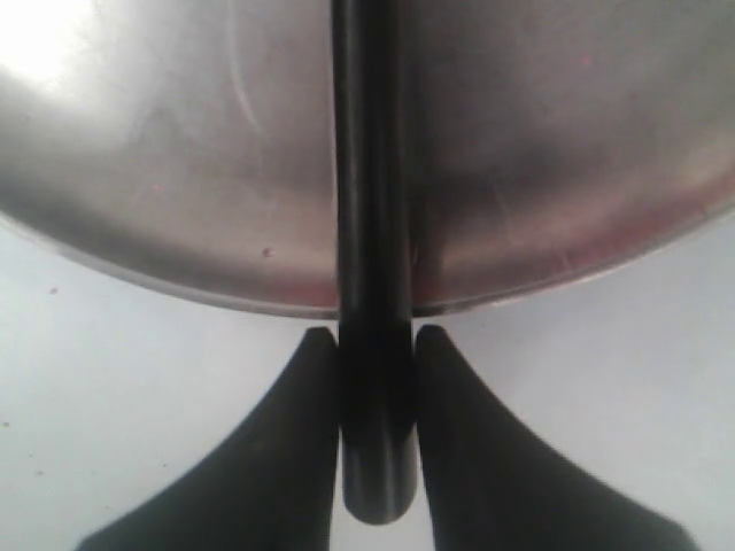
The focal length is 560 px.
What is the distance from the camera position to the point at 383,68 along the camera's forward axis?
4.27 inches

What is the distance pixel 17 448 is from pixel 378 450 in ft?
0.46

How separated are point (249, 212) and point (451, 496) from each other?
90 millimetres

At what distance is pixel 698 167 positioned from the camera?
0.389 feet

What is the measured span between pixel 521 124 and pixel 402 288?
44 mm

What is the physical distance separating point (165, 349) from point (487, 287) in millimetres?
93

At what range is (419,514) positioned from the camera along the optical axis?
0.06 meters

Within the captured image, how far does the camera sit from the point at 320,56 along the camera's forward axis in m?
0.12

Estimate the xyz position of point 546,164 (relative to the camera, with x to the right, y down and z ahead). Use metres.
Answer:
(0.039, -0.019, 0.123)

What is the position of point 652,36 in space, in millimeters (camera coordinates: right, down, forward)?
(57, -42, 113)

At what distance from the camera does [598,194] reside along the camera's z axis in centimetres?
12.3

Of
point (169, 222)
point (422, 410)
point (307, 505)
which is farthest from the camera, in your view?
point (169, 222)

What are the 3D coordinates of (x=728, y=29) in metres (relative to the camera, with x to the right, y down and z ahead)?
(0.070, -0.043, 0.110)

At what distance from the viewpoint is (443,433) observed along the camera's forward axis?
79mm

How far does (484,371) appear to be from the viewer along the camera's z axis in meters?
0.15

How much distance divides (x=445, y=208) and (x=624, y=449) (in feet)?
0.29

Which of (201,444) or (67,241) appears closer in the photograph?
(67,241)

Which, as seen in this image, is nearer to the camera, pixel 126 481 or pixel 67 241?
pixel 67 241

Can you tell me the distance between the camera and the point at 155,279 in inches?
5.59

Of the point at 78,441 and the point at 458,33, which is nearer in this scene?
the point at 458,33

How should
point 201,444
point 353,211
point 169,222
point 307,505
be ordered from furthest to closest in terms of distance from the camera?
1. point 201,444
2. point 169,222
3. point 353,211
4. point 307,505

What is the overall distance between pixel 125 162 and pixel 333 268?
2.19 inches

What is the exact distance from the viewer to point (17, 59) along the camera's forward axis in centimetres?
13.0
